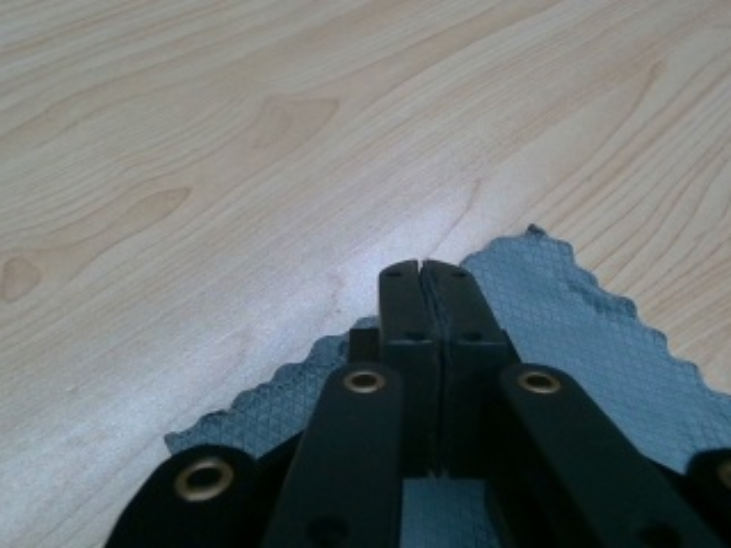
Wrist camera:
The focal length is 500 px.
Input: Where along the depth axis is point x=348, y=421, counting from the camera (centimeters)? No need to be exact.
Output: Roughly 7 cm.
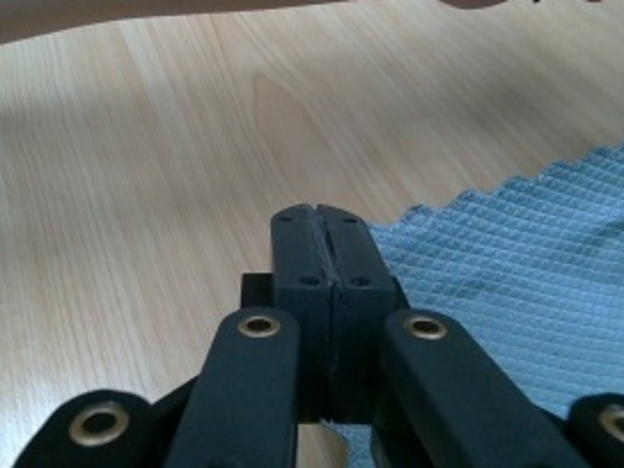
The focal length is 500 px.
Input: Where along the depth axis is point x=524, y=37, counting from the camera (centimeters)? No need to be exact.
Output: Roughly 25 cm.
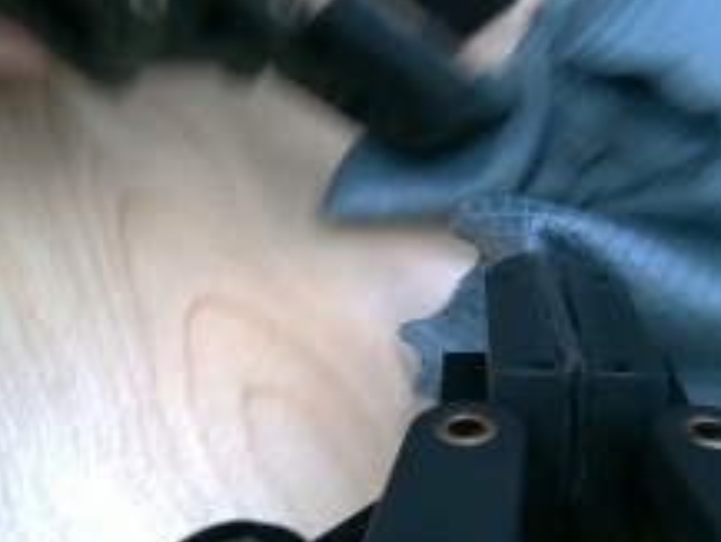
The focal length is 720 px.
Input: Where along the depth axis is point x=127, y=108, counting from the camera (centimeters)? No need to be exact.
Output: Roughly 17 cm.
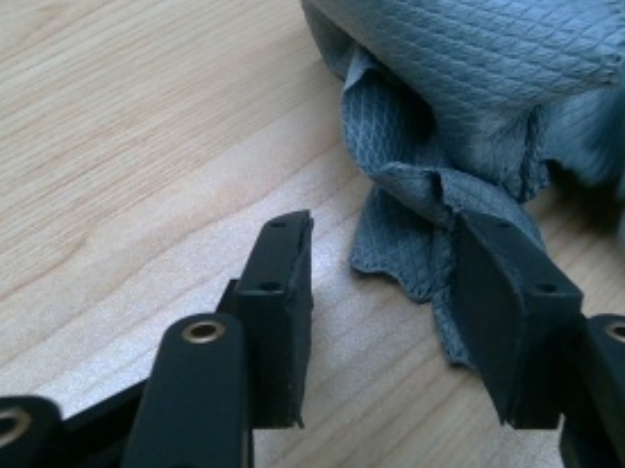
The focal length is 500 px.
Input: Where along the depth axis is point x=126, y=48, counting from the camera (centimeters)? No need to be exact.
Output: Roughly 16 cm.
